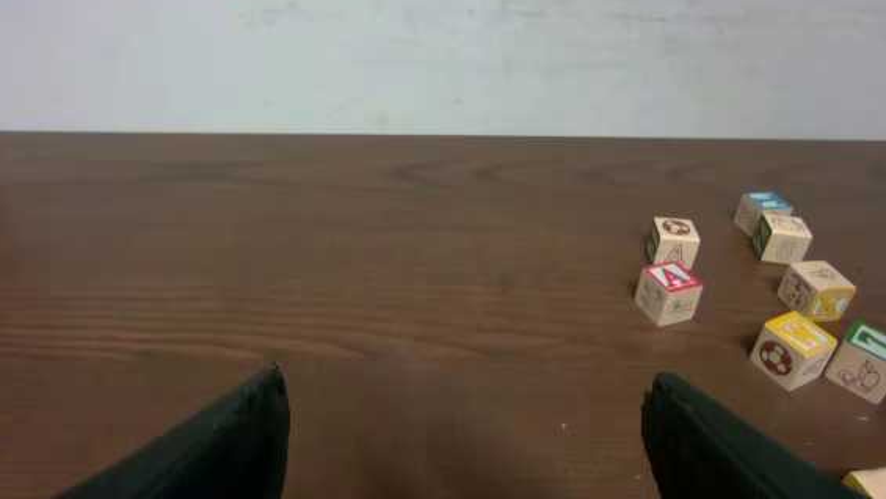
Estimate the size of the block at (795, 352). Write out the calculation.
Actual size ≈ 4.1 cm
Edges: (763, 330), (822, 371)
Size in pixels = √((822 - 763)² + (371 - 330)²) = 72 px
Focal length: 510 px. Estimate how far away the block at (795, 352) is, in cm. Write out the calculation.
Distance = focal length × actual size / size in pixels = 510 × 4.1 / 72 = 29.0 cm
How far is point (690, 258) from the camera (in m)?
0.38
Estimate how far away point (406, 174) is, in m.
0.52
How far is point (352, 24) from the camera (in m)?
0.53
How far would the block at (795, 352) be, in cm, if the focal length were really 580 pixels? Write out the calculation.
Distance = focal length × actual size / size in pixels = 580 × 4.1 / 72 = 33.0 cm
